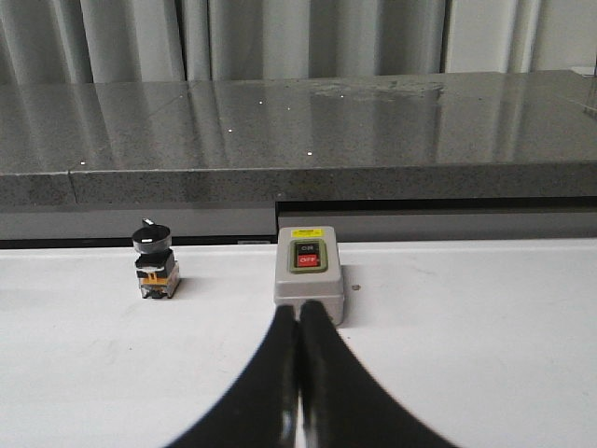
The distance between the lens and the point at (498, 287) is 44.4 centimeters.
Between the point at (502, 283) and the grey switch box at (310, 276), the distance is 20.0 centimeters.
The distance from the camera to the grey switch box at (310, 276) is 38.5 centimeters.
In this image, the depth of the point at (341, 250) is roughly 51.7 centimeters.
Taking depth into account, the point at (219, 79) and the point at (461, 60) are 54.6 centimeters apart.
Comparing the point at (205, 229) and the point at (502, 283), the more distant object is the point at (205, 229).
